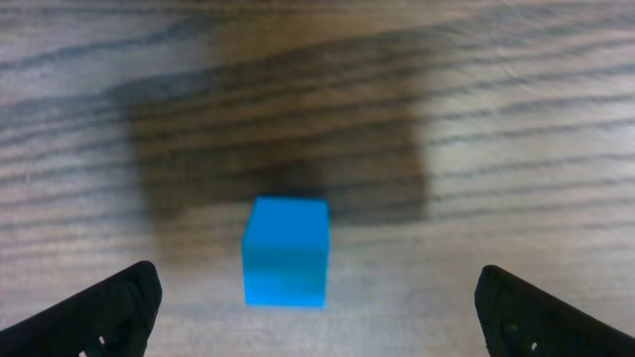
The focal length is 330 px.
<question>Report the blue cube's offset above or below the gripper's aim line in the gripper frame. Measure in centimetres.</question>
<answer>1.2 up</answer>
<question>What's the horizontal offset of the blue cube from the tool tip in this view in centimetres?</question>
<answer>1.0 to the left</answer>
